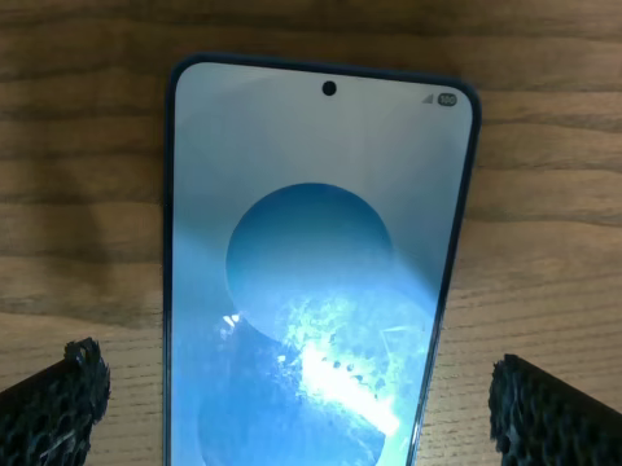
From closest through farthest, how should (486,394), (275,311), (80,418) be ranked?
(80,418) < (275,311) < (486,394)

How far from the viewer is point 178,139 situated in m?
0.099

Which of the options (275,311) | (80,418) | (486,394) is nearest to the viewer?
(80,418)

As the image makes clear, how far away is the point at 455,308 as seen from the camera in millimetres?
126

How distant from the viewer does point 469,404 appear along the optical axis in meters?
0.136

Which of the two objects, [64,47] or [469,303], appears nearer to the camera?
[64,47]

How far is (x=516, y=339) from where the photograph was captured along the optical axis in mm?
131

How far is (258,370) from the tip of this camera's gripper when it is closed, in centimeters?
2.6

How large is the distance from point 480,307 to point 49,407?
11.2 centimetres

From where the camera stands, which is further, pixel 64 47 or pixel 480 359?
pixel 480 359

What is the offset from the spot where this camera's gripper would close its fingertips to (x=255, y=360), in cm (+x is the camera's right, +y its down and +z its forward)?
(-1.2, 0.2, 2.2)

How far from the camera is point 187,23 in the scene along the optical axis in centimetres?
10.0

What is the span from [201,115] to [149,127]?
0.68 inches

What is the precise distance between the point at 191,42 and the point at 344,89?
39 millimetres

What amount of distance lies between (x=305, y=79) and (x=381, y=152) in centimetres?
2.5

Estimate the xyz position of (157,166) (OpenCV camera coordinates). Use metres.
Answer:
(-0.040, -0.017, 0.108)

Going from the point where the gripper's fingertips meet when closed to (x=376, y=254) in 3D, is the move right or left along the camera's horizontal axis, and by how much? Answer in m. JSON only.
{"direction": "right", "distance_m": 0.021}

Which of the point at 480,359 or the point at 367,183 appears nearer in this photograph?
the point at 367,183

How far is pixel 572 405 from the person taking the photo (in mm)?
73

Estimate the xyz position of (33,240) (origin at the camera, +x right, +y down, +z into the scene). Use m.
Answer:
(-0.074, 0.002, 0.110)

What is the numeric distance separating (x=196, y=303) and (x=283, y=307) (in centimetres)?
2.3

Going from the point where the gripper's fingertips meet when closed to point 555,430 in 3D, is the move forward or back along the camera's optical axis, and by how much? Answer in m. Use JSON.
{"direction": "back", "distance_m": 0.018}

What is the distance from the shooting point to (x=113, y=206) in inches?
4.31

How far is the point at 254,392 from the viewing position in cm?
11.9

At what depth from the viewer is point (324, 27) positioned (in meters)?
0.103

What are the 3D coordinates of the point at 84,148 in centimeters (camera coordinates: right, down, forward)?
(-5.8, -2.2, 10.5)
